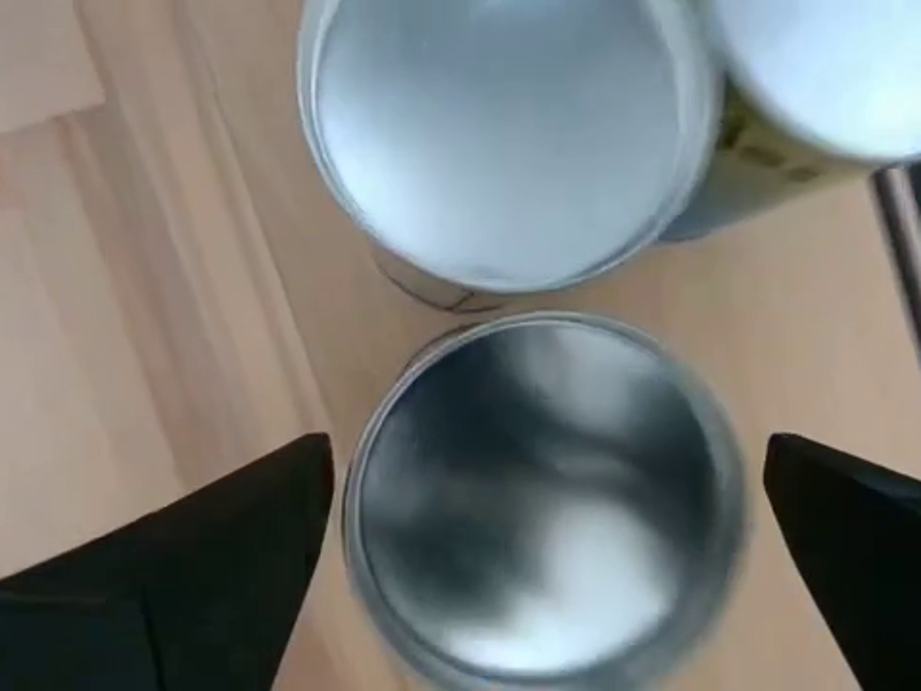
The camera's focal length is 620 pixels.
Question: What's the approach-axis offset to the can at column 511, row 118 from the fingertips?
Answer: 0.008 metres ahead.

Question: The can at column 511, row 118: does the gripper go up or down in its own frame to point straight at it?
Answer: Move the gripper up.

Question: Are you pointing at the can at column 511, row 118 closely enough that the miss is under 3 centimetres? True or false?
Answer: false

